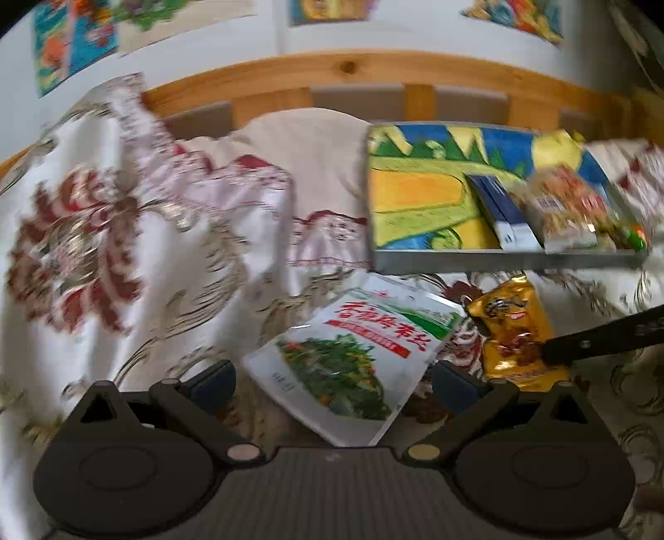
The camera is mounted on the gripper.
Prompt: Verify: the noodle packet seen at column 565, row 208 has smaller depth from the camera than the blue box seen at column 502, row 212.
Response: yes

Prompt: Compute the depth difference, the colourful tray seen at column 415, row 200 minus the white-and-green vegetable snack packet seen at column 353, row 362.
Response: 0.163 m

Prompt: So how far away from us is the flowered bedspread seen at column 125, row 249 in this picture?
Response: 0.224 m

Prompt: Tell me the distance between the camera and point column 421, row 90.
Response: 0.383 m

Prompt: depth of point column 438, row 272
Response: 0.277 m

Prompt: Estimate the extra distance from the camera to the cream pillow seen at column 307, row 150 compared with the gold packet seen at column 515, row 328.
Response: 0.171 m

